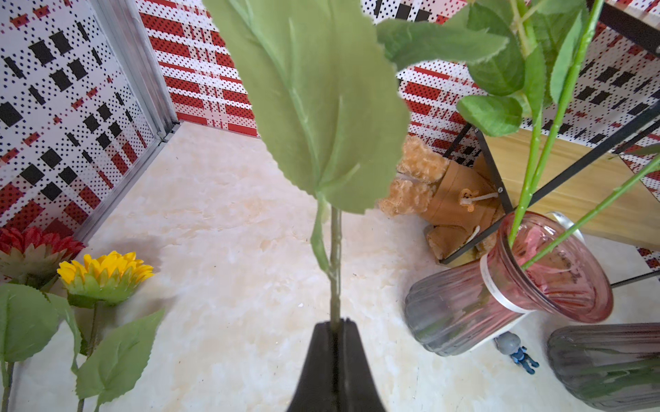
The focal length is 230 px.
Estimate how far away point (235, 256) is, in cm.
36.7
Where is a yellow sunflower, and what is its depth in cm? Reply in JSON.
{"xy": [106, 279], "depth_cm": 26.9}
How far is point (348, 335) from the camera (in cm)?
8.3
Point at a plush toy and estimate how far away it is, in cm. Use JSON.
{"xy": [438, 189], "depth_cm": 41.4}
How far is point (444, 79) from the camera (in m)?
0.429
